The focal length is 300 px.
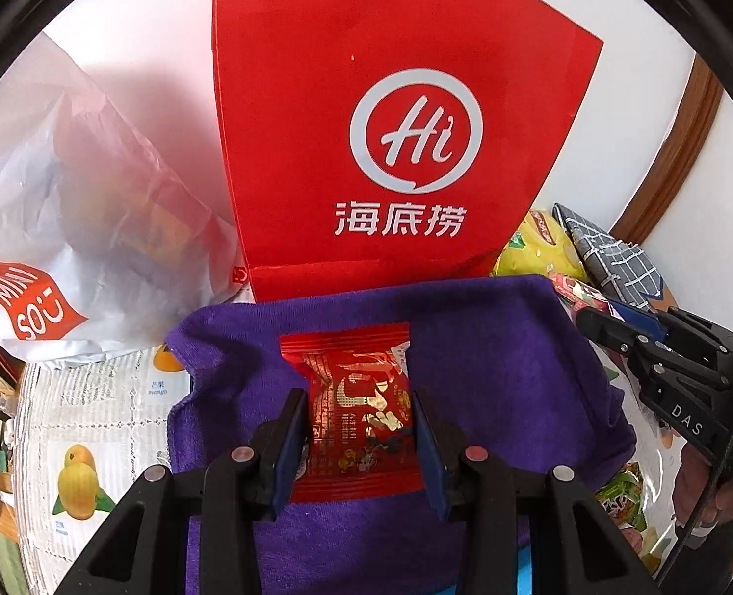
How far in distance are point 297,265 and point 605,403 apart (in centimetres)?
28.8

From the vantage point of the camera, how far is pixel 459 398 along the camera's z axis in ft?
0.704

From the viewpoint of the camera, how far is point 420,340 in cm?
24.3

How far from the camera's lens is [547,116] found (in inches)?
5.87

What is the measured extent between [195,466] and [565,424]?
0.914 ft

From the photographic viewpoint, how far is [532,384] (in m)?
0.227

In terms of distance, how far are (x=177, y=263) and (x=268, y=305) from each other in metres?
0.074

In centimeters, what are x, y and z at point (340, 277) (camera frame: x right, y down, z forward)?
(-2.0, -1.6, 23.5)

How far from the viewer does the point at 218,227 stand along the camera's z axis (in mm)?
233

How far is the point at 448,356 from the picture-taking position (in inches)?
9.34

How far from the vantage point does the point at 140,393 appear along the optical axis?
177 mm

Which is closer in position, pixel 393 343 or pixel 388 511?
pixel 393 343

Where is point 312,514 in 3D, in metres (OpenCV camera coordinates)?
(-0.032, 0.132, 0.148)

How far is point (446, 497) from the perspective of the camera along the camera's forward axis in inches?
2.35

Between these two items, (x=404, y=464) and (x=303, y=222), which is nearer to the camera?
(x=404, y=464)

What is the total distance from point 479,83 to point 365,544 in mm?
281

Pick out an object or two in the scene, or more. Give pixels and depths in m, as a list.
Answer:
- purple towel (501,353): 0.245 m
- red snack packet (359,411): 0.096 m

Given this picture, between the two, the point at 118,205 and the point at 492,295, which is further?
the point at 492,295
